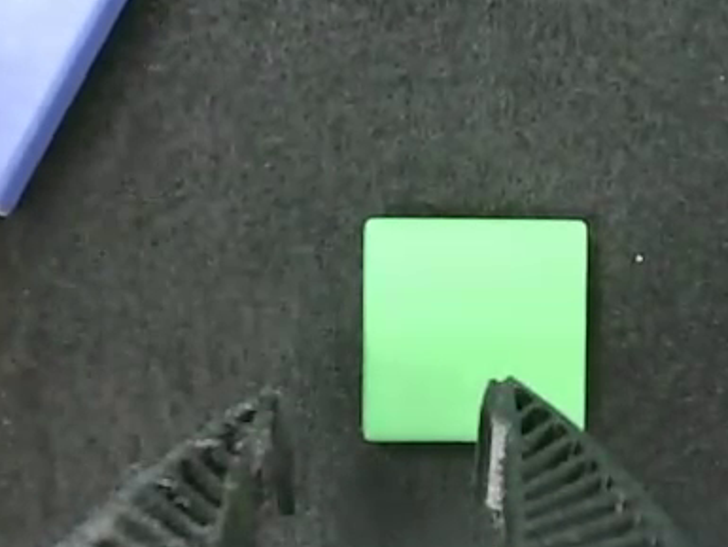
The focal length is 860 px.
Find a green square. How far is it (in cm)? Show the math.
Location: (473, 303)
Edge pixels: (363, 330), (585, 330)
Size in the image = 585 − 363 = 222 px
Real size ≈ 3.5 cm
Distance from the camera = focal length × real size / size in the image = 860 × 3.5 / 222 = 13.6 cm
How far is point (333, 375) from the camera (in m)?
0.144
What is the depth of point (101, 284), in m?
0.143
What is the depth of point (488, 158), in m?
0.144
